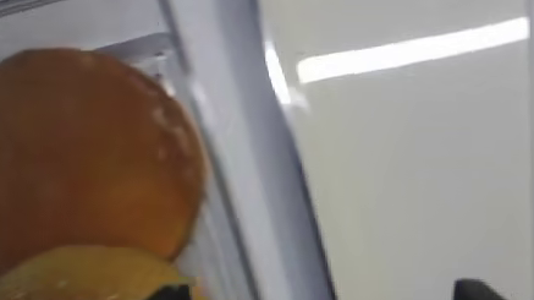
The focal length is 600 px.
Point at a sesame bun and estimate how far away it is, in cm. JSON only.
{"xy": [72, 151], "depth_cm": 21.8}
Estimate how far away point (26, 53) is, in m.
0.22
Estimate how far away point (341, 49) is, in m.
0.24
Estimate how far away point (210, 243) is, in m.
0.24
